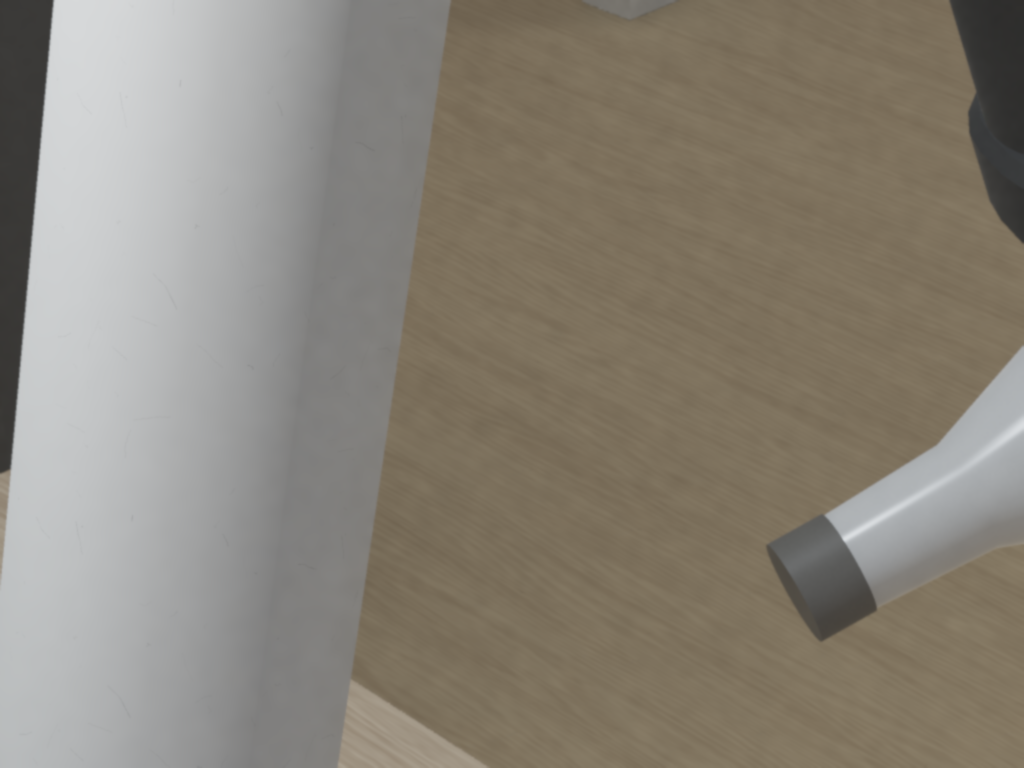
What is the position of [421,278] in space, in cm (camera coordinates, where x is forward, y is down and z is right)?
(327.3, -11.7, -10.0)

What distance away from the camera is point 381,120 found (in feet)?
1.840

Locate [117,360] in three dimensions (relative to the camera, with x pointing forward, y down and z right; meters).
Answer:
(0.570, -0.005, -0.076)

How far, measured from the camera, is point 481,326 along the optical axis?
3.177 m

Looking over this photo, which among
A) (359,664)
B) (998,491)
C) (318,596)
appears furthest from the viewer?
(359,664)

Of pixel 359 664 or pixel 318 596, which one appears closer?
pixel 318 596

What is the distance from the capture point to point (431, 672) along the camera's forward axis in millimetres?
2637

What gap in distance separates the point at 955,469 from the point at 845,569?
0.040 m

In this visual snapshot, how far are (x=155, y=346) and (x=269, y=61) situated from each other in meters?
0.062

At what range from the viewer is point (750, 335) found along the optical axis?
314.8 centimetres

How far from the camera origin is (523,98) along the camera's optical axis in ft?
12.047

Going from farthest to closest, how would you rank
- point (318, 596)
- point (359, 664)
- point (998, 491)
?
point (359, 664) → point (998, 491) → point (318, 596)

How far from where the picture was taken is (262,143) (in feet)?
1.804

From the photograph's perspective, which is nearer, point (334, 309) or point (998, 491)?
point (334, 309)

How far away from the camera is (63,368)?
0.579 m

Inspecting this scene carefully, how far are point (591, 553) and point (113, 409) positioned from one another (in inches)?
87.87

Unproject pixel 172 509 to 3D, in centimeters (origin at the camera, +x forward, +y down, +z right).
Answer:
(58.0, 2.5, -6.7)

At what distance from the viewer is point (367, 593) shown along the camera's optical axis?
274.6 cm

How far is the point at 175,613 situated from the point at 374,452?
0.053m

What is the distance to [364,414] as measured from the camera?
592 mm

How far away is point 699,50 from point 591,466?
3.313 ft

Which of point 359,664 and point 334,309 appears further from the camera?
point 359,664

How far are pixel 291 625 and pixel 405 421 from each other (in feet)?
7.909
